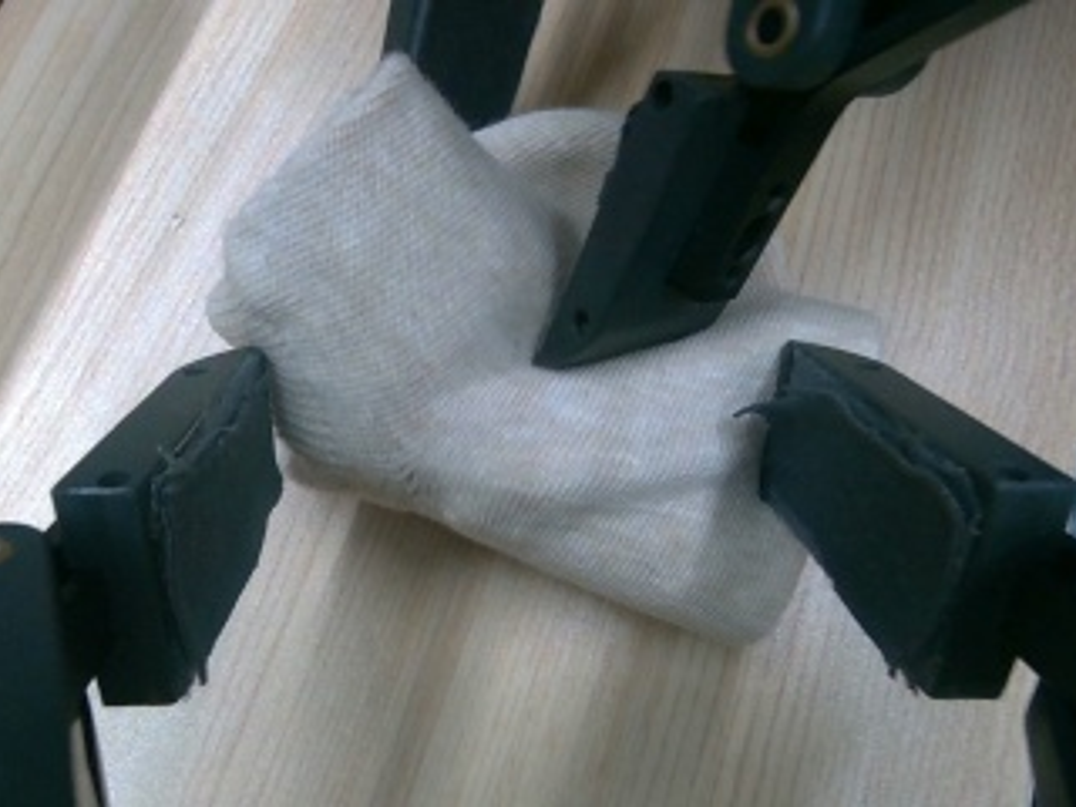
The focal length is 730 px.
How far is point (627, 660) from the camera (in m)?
0.11
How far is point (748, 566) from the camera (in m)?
0.09
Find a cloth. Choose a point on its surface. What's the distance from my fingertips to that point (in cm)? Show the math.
Where the fingertips would meet: at (499, 372), depth ~ 10.8 cm
Cloth: at (405, 240), depth ~ 8.1 cm
Forward = object depth - fingertip depth = 8.1 - 10.8 = -2.7 cm
Right of the fingertips ~ -1.2 cm
Down from the fingertips ~ -1.4 cm
Straight-line distance = sqrt(forward**2 + right**2 + down**2) = sqrt((-2.7)**2 + (-1.2)**2 + (-1.4)**2) = 3.3 cm
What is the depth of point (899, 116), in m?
0.13
